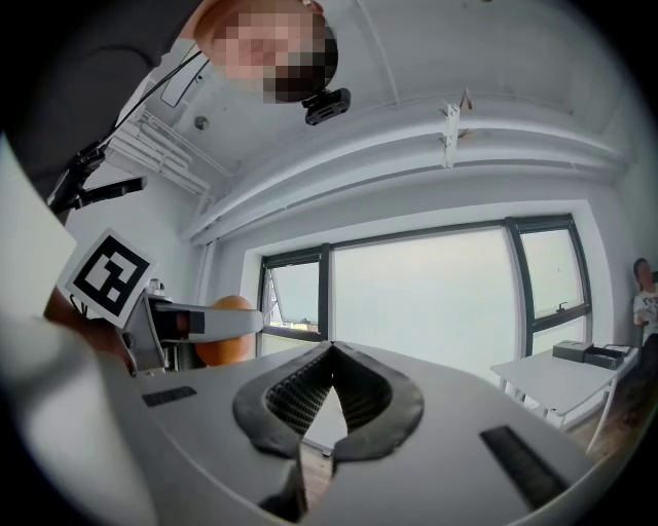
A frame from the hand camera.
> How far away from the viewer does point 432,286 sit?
around 1091 millimetres
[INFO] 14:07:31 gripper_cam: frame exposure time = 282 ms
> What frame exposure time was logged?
The logged frame exposure time was 282 ms.
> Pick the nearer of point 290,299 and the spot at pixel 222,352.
the spot at pixel 222,352
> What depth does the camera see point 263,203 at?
around 1155 millimetres
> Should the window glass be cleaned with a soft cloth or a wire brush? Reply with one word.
Cloth
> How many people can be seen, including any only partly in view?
Two people
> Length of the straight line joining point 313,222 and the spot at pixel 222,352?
around 1242 millimetres
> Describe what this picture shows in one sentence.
A fisheye view over a gripper with dark, ridged fingers shows a pale room with wide windows, a white table, ceiling pipes and a square black-and-white marker.
